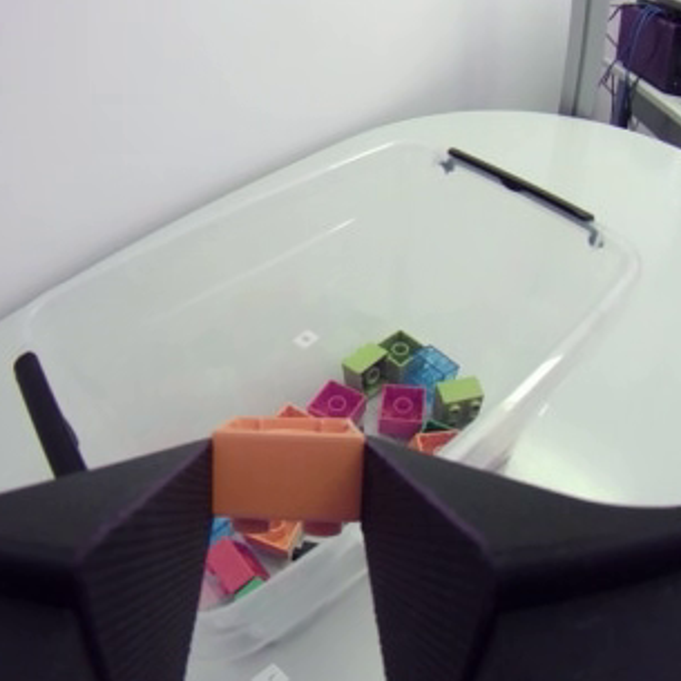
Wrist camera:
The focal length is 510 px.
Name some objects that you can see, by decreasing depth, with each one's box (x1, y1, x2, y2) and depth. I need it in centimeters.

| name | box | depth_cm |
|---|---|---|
| green block | [380, 330, 422, 384] | 39.2 |
| green block | [342, 344, 386, 395] | 36.7 |
| blue block | [402, 346, 460, 404] | 36.6 |
| magenta block | [306, 380, 366, 426] | 36.1 |
| magenta block | [377, 384, 426, 440] | 34.9 |
| green block | [431, 377, 485, 429] | 33.5 |
| clear plastic bin | [22, 143, 639, 659] | 30.7 |

